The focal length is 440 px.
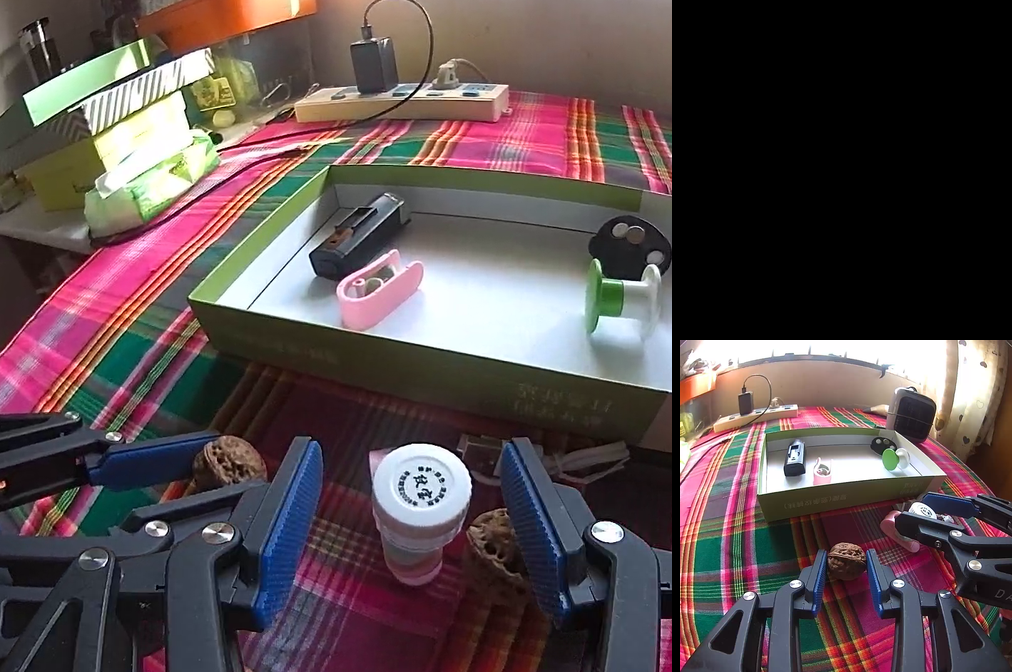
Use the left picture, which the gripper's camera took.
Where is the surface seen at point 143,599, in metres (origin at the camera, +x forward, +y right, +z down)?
(0.067, -0.039, 0.049)

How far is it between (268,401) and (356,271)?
8.6 cm

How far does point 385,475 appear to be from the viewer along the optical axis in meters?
0.11

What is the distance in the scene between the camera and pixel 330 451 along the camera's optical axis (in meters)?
0.17

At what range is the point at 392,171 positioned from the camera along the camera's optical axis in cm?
26.2

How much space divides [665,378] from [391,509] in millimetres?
133

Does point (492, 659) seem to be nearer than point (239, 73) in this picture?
Yes

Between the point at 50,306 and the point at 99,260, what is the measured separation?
0.213 feet

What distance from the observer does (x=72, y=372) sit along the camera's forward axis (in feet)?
0.83

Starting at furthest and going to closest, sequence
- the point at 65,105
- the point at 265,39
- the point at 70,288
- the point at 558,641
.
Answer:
the point at 265,39, the point at 65,105, the point at 70,288, the point at 558,641

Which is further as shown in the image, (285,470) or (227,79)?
(227,79)

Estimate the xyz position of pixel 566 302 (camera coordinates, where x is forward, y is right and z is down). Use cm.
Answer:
(19.0, 11.0, -1.6)

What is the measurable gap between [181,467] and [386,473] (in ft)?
0.29

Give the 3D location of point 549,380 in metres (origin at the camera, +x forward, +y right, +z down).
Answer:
(0.127, 0.067, 0.014)

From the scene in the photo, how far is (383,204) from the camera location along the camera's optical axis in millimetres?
250

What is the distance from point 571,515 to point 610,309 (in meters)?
0.12

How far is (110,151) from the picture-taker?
425 mm

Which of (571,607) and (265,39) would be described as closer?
(571,607)

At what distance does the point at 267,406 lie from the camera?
193mm

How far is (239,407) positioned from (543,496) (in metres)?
0.14

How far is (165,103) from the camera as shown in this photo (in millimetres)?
464

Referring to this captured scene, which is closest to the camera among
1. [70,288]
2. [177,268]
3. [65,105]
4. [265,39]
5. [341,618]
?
[341,618]

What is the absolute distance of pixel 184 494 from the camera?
0.17m
